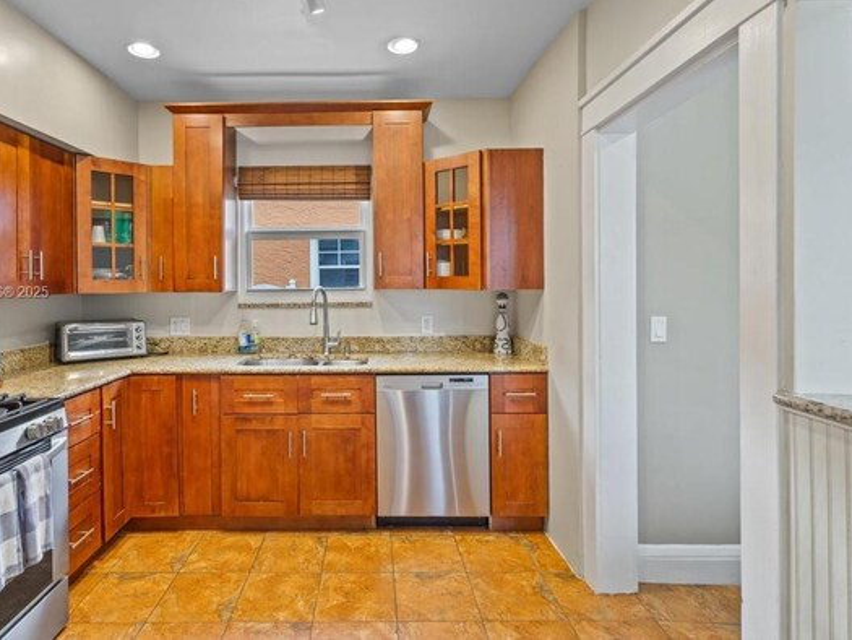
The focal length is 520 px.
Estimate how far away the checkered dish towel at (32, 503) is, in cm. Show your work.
Endpoints: (33, 457), (39, 562)
Physical size ≈ 37.2 cm
Apparent size = √((39 - 33)² + (562 - 457)²) = 105 px
Distance = focal length × physical size / apparent size = 520 × 37.2 / 105 = 184.2 cm
